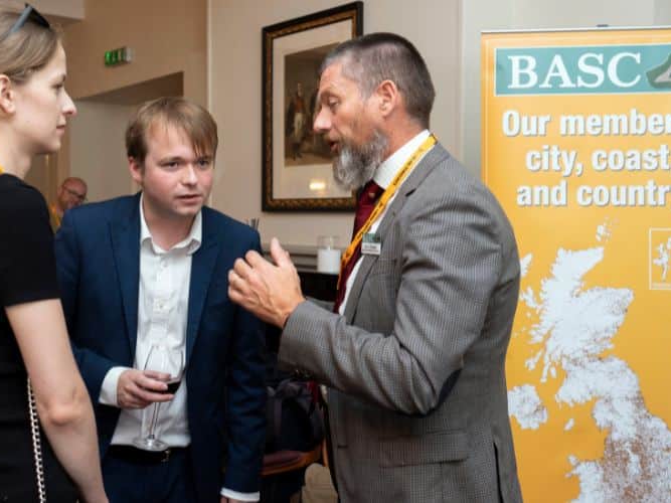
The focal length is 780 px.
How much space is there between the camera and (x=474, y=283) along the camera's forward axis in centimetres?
134

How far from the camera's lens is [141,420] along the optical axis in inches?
69.0

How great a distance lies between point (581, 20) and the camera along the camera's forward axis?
395 centimetres

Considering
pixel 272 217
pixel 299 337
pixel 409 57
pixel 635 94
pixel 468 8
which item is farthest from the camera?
pixel 272 217

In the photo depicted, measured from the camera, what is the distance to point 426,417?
1.44 metres

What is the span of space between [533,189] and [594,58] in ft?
1.85

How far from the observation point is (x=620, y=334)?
3.11 metres

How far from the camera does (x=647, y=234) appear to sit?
3108 mm

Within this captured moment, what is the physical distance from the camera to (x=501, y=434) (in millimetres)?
1541

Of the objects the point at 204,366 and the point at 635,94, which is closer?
the point at 204,366

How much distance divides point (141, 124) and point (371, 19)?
9.15 feet

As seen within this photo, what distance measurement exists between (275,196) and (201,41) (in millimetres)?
1761

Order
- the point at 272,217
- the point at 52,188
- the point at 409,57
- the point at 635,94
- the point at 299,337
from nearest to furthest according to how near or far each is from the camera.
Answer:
1. the point at 299,337
2. the point at 409,57
3. the point at 635,94
4. the point at 272,217
5. the point at 52,188

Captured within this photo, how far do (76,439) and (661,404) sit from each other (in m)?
2.52

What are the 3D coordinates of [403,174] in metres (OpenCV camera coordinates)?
(0.14, -0.16, 1.59)

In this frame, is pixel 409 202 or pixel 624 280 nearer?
pixel 409 202

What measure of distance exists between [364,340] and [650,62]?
229 centimetres

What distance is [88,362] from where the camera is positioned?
5.57ft

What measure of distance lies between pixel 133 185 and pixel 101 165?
39 centimetres

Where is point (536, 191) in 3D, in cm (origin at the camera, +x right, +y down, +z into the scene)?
(82, -24, 320)

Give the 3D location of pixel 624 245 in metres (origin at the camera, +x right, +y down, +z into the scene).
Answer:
(1.14, -0.02, 3.13)

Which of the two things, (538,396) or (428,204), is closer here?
(428,204)

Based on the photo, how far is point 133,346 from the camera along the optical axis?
1754mm
